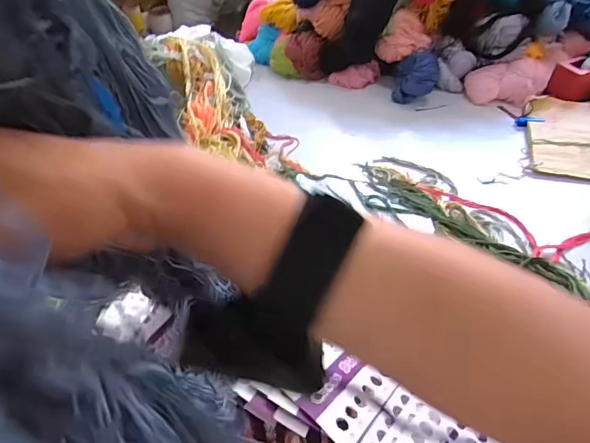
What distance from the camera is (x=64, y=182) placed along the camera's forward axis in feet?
0.495

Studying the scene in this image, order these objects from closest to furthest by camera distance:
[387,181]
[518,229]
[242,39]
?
[518,229] → [387,181] → [242,39]

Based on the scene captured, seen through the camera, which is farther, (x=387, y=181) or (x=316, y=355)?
(x=387, y=181)

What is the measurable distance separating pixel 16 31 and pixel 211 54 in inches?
27.15

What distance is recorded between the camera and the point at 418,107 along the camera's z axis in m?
0.859

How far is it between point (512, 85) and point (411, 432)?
2.451 feet

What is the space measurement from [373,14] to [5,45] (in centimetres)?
82.4

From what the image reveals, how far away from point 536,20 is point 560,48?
0.121 meters

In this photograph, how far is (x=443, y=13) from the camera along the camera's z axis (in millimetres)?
848

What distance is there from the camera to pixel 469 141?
0.799 meters

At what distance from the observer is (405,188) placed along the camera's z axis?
0.646 meters

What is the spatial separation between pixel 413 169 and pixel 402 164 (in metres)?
0.020

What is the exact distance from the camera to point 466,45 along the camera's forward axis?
87.5 cm

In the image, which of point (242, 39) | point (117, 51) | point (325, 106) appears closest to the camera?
point (117, 51)

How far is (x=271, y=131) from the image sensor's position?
822 millimetres

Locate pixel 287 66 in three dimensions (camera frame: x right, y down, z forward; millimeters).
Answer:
(-16, -339, 933)

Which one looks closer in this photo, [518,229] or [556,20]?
[518,229]

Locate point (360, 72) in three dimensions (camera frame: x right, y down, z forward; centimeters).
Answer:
(14.0, -31.9, 91.0)

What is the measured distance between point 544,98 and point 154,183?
0.883 metres

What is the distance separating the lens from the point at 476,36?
0.853 metres

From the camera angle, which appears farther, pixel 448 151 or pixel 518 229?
pixel 448 151

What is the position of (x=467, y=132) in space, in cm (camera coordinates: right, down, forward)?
(33.0, -16.9, 81.1)

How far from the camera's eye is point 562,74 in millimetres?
857
